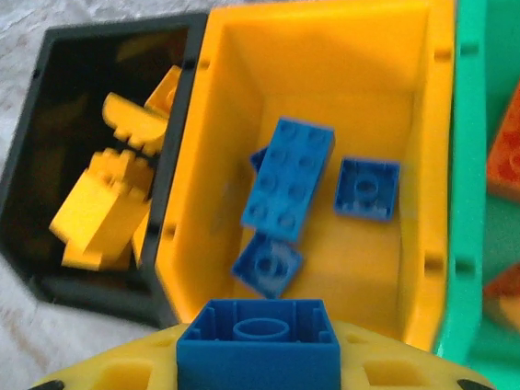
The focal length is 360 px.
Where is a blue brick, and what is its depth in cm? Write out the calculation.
Position in the image: (259, 361)
Edges: (177, 362), (340, 362)
Apparent size = 340 - 177 = 163 px
True size ~ 2.9 cm
Depth = focal length * true size / apparent size = 360 * 2.9 / 163 = 6.4 cm
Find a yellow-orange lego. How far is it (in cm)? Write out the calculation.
Position in the image: (99, 216)
Edges: (80, 249), (118, 182)
Apparent size = sqrt((118 - 80)**2 + (249 - 182)**2) = 77 px
True size ~ 4.3 cm
Depth = focal length * true size / apparent size = 360 * 4.3 / 77 = 20.1 cm
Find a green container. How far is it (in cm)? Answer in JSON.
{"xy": [502, 30], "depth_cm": 16.4}
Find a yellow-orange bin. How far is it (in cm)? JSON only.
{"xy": [359, 66], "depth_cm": 20.6}
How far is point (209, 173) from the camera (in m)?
0.187
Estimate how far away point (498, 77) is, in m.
0.194
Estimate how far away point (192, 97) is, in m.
0.184
